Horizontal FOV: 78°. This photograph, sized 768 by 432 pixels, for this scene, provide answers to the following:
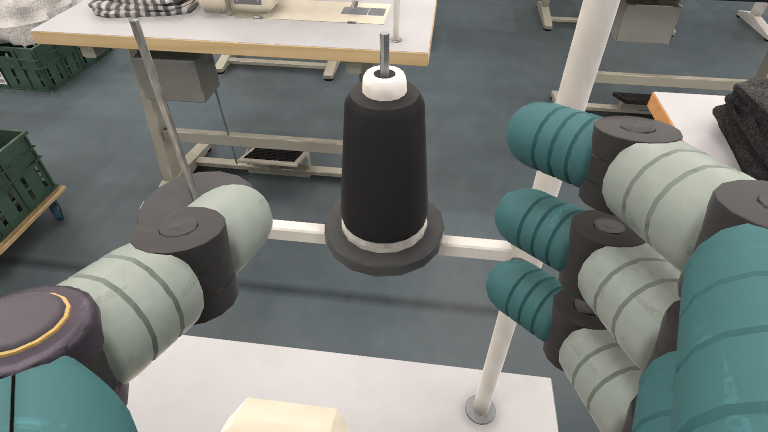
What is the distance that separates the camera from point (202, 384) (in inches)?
23.00

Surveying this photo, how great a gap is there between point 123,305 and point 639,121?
169mm

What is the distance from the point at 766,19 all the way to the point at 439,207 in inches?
135.24

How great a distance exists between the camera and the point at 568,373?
0.584 feet

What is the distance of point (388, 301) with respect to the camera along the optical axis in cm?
162.3

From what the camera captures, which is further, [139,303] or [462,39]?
[462,39]

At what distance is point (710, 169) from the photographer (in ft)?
0.395

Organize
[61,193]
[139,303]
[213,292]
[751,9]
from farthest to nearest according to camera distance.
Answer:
[751,9] > [61,193] > [213,292] > [139,303]

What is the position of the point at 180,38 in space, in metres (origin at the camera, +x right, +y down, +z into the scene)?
(-0.593, -0.517, 1.383)

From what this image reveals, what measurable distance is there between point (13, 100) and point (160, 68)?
1.722 meters

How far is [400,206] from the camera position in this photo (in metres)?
0.327

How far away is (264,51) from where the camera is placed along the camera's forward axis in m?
1.370

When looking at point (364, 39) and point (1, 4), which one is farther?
point (1, 4)

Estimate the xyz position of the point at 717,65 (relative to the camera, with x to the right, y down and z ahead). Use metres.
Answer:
(2.108, -0.951, 3.000)

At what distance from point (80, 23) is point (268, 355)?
1398 mm

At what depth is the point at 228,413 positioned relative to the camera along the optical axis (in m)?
0.557

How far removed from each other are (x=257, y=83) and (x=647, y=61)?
8.063 feet

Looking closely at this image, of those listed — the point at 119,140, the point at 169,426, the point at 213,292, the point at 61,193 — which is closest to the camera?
the point at 213,292

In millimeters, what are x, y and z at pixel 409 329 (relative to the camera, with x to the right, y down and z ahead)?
(83, 368, 1539)

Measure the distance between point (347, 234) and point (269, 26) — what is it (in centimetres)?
128.5

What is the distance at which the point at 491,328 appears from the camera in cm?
154.3

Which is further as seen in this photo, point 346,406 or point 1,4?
point 1,4

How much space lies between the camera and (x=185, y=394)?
0.575 meters
